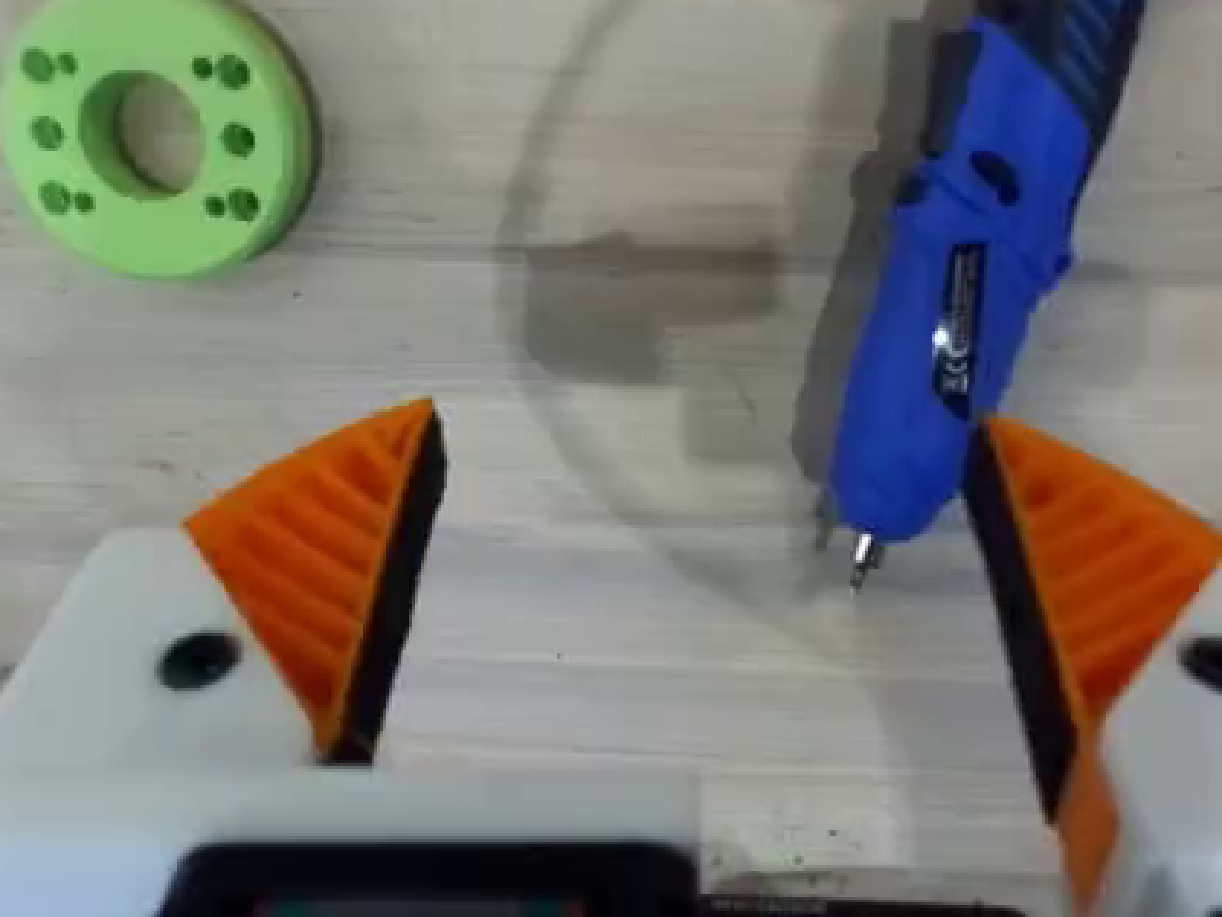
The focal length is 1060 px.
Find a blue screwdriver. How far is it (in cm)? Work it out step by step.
Pixel: (1028, 71)
Opposite edges: (895, 202), (1069, 248)
Span in the image = √((1069 - 895)² + (248 - 202)²) = 180 px
Physical span ≈ 5.1 cm
Distance = focal length × physical span / span in the image = 1060 × 5.1 / 180 = 30.0 cm
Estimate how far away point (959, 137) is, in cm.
29.3
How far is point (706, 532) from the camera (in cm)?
36.7
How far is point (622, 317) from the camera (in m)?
0.346
